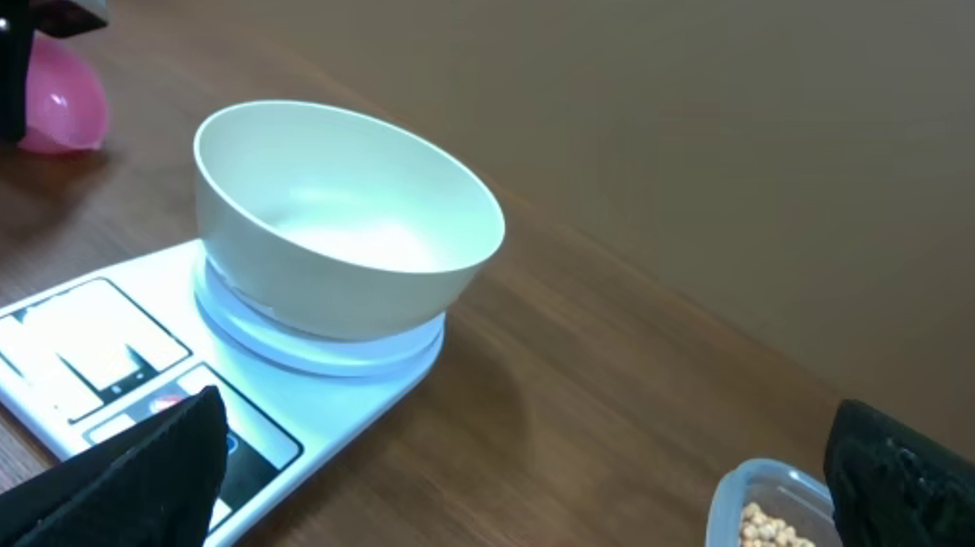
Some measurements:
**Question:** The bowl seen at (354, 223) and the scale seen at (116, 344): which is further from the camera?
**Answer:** bowl

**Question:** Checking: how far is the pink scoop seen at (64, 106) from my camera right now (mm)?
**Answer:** 405

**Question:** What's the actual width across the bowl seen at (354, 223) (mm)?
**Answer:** 148

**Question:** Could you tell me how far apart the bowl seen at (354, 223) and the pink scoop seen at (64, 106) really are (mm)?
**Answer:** 208

